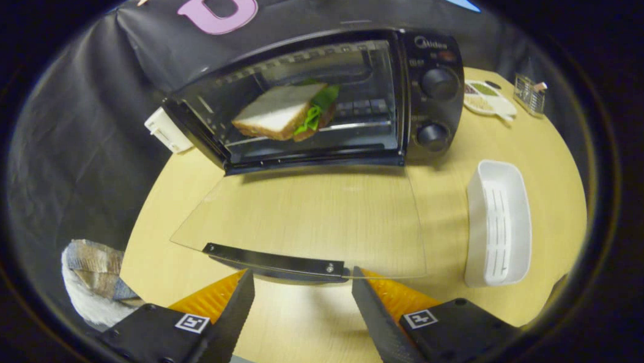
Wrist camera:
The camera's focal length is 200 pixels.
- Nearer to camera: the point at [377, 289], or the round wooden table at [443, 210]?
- The point at [377, 289].
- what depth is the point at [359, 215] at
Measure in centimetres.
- About 25.8 centimetres.
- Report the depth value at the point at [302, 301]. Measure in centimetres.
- About 20.2 centimetres.
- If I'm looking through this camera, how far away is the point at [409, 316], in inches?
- About 2.6 inches.
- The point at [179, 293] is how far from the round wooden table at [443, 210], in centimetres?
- About 46.6 centimetres.
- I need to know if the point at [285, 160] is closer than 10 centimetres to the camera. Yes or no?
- No.
